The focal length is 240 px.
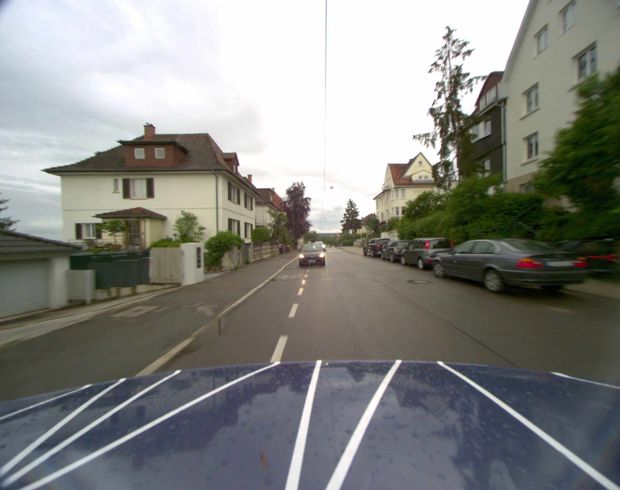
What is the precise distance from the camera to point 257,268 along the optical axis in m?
14.2

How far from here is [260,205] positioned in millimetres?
35063

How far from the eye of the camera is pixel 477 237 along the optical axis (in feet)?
39.7

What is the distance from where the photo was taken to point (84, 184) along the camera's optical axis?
1920cm

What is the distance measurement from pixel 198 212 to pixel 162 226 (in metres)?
3.03

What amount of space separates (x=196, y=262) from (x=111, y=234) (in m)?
13.4

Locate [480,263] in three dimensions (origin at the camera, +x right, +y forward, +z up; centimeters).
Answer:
(485, 645, -51)

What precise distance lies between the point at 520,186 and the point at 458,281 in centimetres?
1219

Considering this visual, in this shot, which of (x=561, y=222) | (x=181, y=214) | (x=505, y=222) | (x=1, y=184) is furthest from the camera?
(x=1, y=184)

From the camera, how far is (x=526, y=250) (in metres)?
5.54

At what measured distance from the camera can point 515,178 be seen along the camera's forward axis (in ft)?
50.8

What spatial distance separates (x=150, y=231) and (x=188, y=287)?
10.6 m

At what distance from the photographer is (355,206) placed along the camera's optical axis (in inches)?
2812

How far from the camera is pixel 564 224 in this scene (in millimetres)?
9608

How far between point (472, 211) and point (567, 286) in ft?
31.5

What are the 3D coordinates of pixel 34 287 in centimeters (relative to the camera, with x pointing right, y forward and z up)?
(-1022, 925, -158)

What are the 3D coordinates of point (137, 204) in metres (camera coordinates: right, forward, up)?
(-13.49, 19.12, 3.19)

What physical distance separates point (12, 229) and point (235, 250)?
29.3 meters

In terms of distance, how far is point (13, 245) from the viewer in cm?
869

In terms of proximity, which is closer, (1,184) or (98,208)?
(98,208)

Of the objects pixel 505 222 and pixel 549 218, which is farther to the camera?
pixel 505 222

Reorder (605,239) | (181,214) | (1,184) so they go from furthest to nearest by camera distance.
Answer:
1. (1,184)
2. (181,214)
3. (605,239)

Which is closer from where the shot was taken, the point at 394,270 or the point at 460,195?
the point at 394,270
